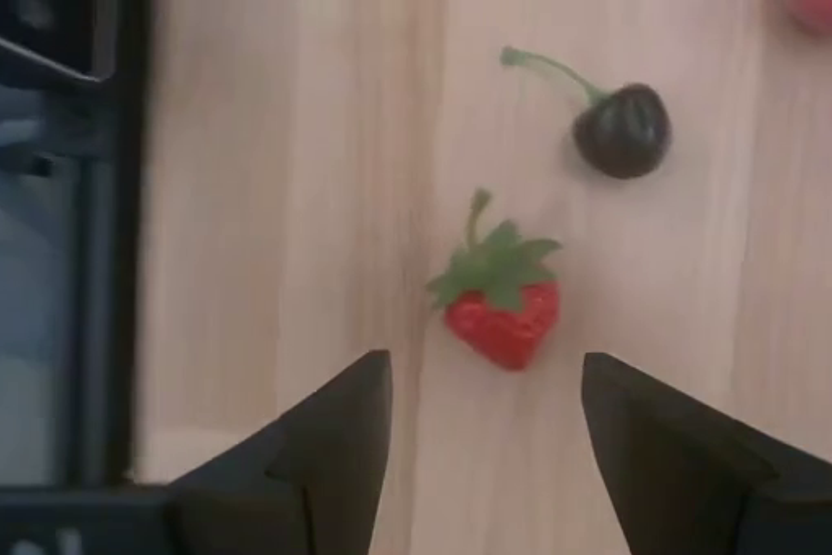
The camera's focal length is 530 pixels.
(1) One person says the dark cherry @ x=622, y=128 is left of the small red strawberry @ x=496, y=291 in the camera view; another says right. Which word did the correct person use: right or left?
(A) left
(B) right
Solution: B
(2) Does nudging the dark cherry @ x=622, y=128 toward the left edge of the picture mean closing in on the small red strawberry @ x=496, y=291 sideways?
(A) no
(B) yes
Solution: B
